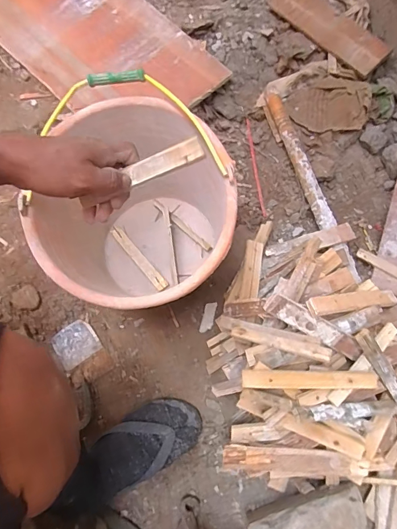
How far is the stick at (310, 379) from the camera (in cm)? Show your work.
Opposite edges: (242, 379), (378, 381)
Actual size ≈ 19.5 cm
Size in the image = sqrt((378 - 242)^2 + (381 - 379)^2) = 136 px
Focal length ≈ 380 px
Depth = focal length * actual size / size in the image = 380 * 19.5 / 136 = 54.5 cm
